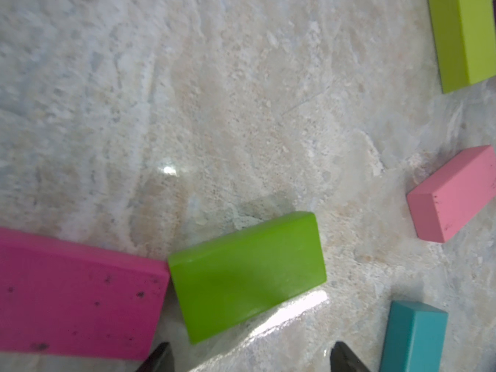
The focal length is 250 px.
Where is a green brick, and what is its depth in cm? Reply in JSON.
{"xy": [238, 274], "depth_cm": 9.1}
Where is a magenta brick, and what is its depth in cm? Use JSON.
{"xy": [5, 289], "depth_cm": 6.6}
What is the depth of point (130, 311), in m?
0.078
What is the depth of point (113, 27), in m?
0.084
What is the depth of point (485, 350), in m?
0.186
